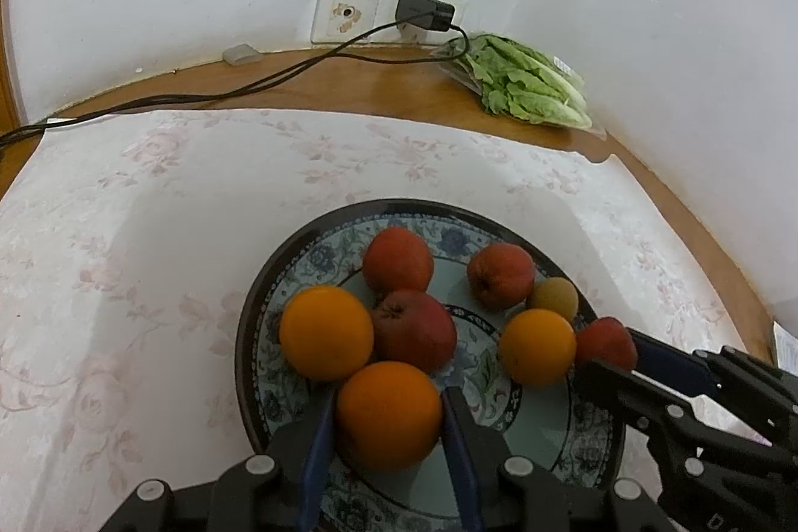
The blue-patterned plate at column 398, row 521 lies at roughly 10.9 cm from the camera.
The real width of the orange at column 324, row 325 is roughly 3.0 cm.
Of the orange at column 324, row 325 and the red fruit at column 502, row 271, nearest the camera position is the orange.
